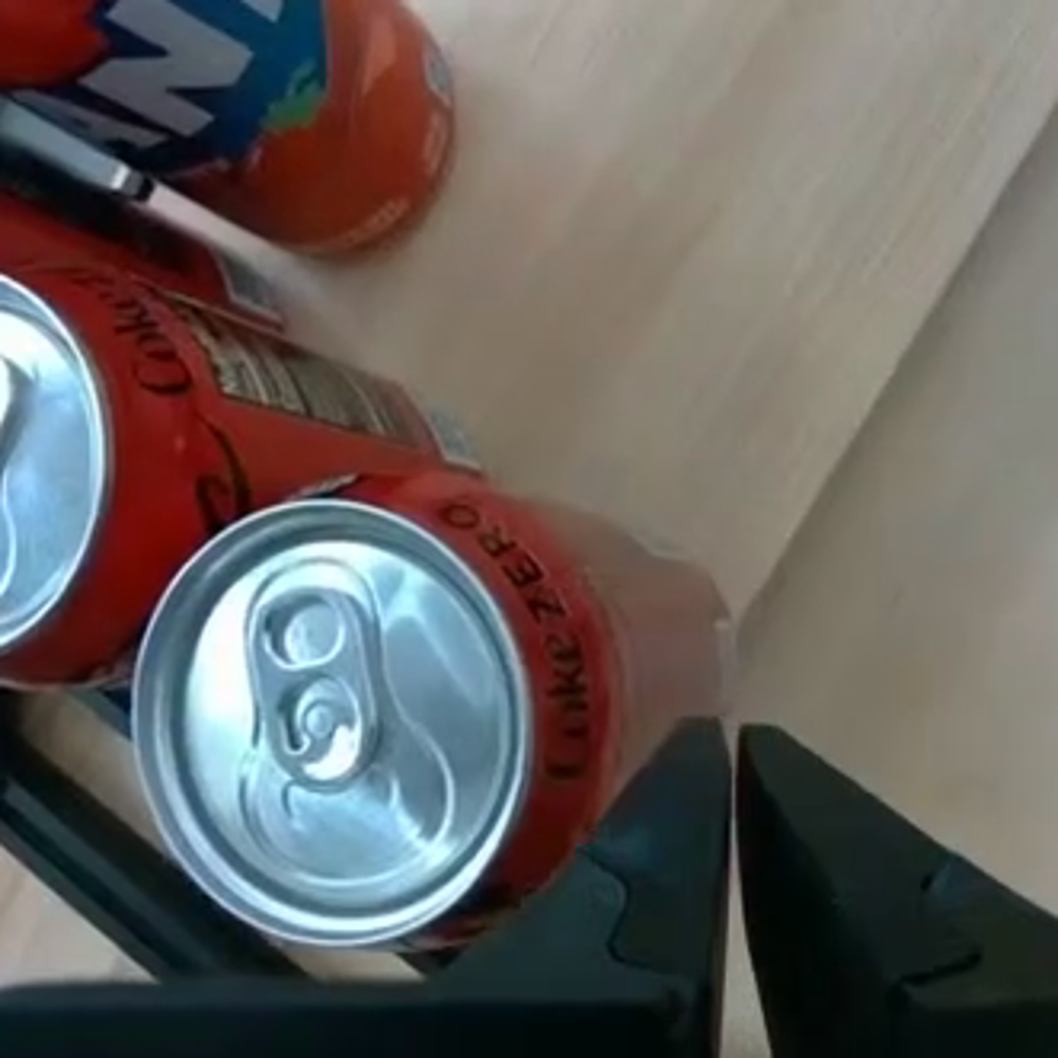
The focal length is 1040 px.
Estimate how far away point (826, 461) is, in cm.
23.0
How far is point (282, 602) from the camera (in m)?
0.122
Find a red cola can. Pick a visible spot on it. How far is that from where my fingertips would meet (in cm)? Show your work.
Where the fingertips would meet: pixel (731, 766), depth ≈ 11.0 cm
Red cola can: pixel (55, 417), depth ≈ 13.7 cm
Forward = object depth − fingertip depth = 13.7 − 11.0 = 2.7 cm
Right of the fingertips ≈ -8.7 cm
Down from the fingertips ≈ -4.1 cm
Straight-line distance = √(forward² + right² + down²) = √(2.7² + (-8.7)² + (-4.1)²) = 10.0 cm
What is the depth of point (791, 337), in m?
0.233
